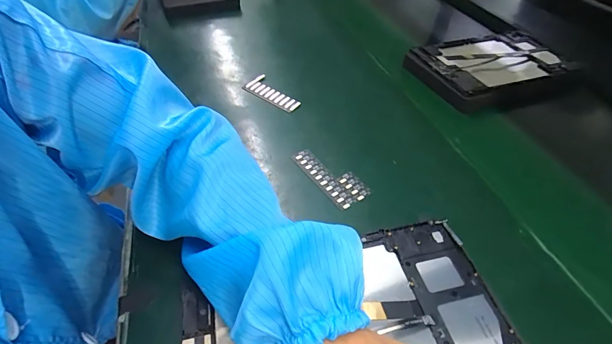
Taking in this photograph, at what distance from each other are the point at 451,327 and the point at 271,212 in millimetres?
160

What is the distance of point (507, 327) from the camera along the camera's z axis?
0.255 meters

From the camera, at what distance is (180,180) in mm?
264

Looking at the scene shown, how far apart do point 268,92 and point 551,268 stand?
1.318 feet

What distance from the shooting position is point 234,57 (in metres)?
1.095

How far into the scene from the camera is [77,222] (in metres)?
0.286

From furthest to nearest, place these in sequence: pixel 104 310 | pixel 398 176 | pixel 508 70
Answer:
pixel 398 176 → pixel 508 70 → pixel 104 310

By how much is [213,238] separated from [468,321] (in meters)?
0.201

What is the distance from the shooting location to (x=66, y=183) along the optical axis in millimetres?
260

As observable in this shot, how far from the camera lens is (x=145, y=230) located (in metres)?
0.303

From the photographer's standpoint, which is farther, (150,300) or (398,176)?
(398,176)

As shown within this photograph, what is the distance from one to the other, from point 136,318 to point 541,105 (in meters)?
0.622

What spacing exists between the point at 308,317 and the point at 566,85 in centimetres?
57.0

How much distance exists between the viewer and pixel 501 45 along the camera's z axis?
1.981 feet

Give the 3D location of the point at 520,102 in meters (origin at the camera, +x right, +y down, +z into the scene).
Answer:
(0.339, -0.109, 0.541)

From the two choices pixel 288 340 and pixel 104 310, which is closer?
pixel 288 340

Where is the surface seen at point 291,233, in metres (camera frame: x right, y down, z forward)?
(-0.009, 0.038, 0.209)

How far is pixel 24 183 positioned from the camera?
0.796 feet

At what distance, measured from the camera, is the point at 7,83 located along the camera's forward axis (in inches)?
8.16

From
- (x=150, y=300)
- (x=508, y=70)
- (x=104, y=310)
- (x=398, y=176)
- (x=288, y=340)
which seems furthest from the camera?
(x=398, y=176)

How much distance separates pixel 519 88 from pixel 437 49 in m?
0.140

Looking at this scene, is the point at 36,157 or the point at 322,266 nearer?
the point at 322,266

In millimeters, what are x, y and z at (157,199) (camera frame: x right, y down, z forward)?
(-129, 24, 297)
